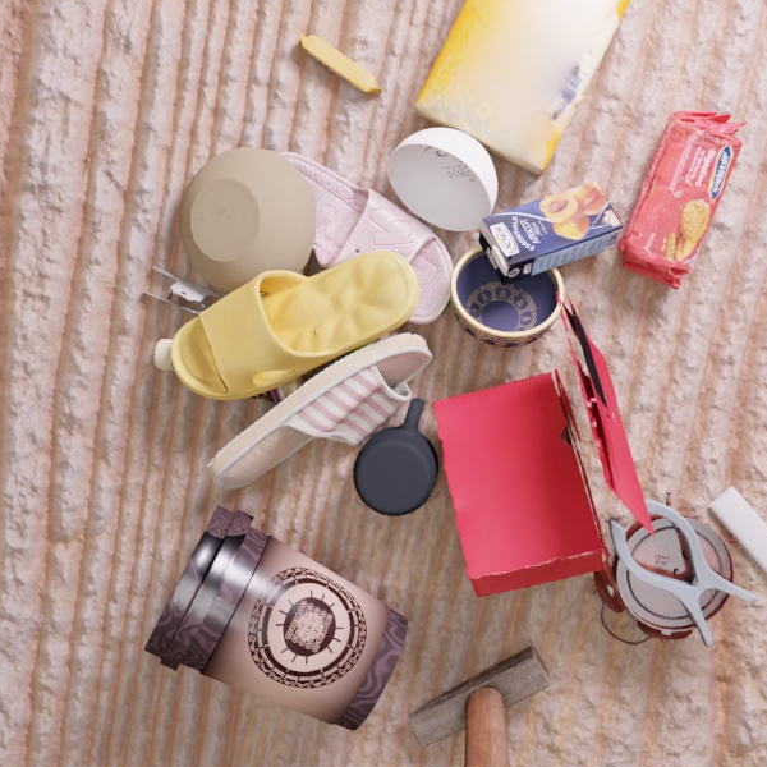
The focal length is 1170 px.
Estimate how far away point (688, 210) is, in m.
1.12
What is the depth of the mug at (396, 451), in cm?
119.8
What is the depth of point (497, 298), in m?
1.15
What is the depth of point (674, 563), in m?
1.15
